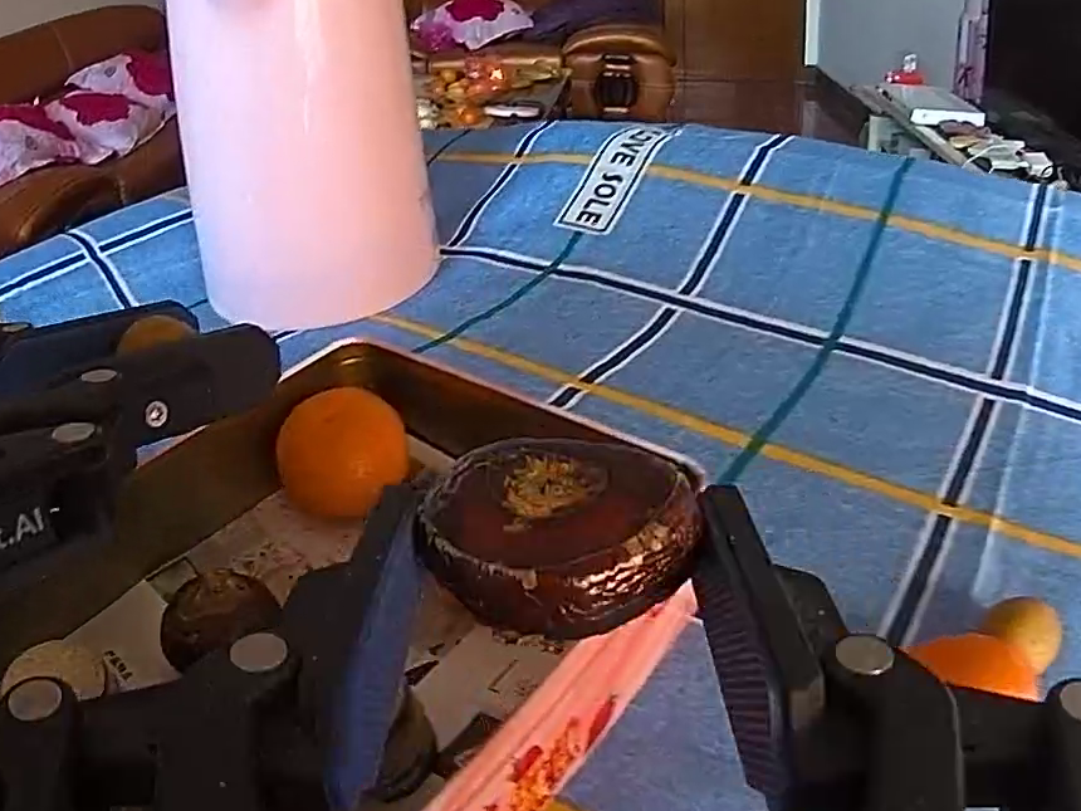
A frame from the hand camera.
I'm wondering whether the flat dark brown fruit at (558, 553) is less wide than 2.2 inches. Yes
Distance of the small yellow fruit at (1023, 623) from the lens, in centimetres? 17.1 centimetres
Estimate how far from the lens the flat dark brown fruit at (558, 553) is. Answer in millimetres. 101 millimetres
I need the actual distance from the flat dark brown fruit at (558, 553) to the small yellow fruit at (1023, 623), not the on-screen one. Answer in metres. 0.156 metres
